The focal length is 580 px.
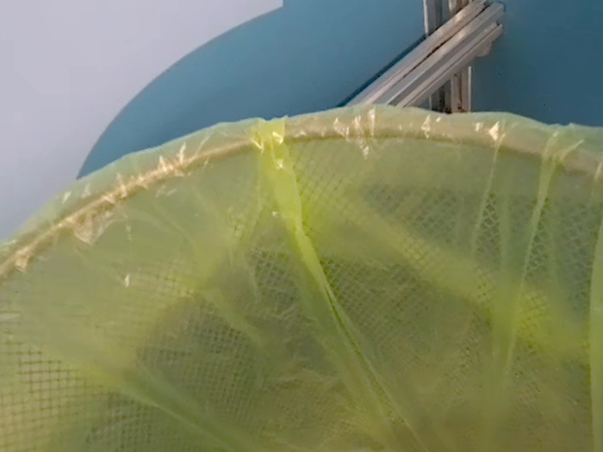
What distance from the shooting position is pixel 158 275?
0.629 ft

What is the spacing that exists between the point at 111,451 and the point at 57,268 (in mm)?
66

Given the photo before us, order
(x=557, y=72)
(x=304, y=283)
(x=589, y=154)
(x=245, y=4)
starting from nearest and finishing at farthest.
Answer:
(x=589, y=154) < (x=304, y=283) < (x=245, y=4) < (x=557, y=72)

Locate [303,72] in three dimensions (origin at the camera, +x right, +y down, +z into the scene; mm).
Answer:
(3, -113, 455)

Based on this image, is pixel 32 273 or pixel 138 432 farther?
pixel 138 432

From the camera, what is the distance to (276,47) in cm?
42.6

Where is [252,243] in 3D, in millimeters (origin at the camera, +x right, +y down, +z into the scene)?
(-15, 6, 193)

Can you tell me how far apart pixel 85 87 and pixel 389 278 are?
0.789 ft

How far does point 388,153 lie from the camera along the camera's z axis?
0.169m

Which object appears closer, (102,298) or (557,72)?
(102,298)

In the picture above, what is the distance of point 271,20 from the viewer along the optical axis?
1.344ft

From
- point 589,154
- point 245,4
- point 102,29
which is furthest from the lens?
point 245,4

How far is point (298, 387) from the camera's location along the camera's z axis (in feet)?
0.782

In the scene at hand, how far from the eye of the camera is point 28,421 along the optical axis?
0.181 metres

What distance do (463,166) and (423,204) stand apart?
0.71 inches

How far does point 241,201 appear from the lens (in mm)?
184

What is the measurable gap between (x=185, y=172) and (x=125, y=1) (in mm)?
203

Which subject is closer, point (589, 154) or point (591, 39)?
point (589, 154)

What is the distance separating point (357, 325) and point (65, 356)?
3.91 inches

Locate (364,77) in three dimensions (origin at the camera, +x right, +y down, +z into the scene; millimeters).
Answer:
(57, -120, 499)

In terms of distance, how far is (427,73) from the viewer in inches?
19.18

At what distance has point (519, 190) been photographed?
15.4 cm

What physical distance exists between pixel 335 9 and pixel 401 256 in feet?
0.987
